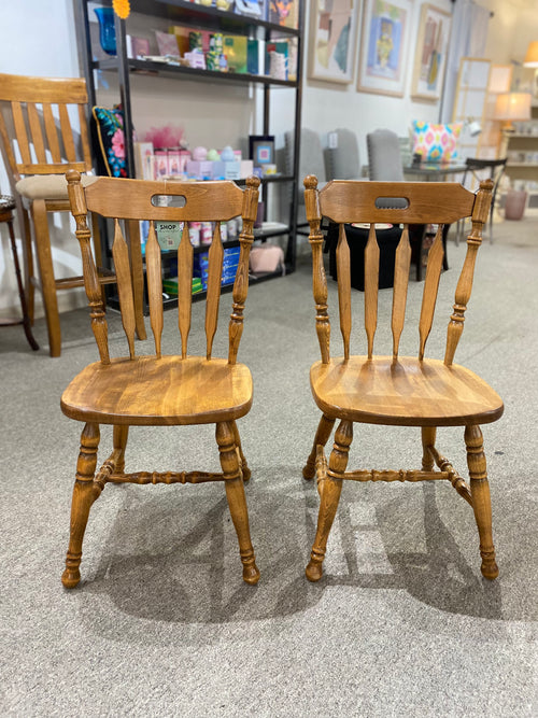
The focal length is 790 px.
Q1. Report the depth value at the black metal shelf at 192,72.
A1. It's about 4.43 meters away.

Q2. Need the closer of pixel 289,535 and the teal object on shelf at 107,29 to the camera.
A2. Pixel 289,535 is nearer.

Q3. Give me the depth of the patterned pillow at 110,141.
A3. Depth: 4.19 meters.

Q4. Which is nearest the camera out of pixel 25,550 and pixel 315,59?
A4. Pixel 25,550 is closer to the camera.

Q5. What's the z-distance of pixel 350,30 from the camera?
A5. 6.26 meters or so.

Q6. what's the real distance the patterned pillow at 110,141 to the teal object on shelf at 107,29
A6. I'd say 0.57 meters.

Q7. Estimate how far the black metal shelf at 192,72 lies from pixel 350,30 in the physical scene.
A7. Estimated: 2.34 meters.

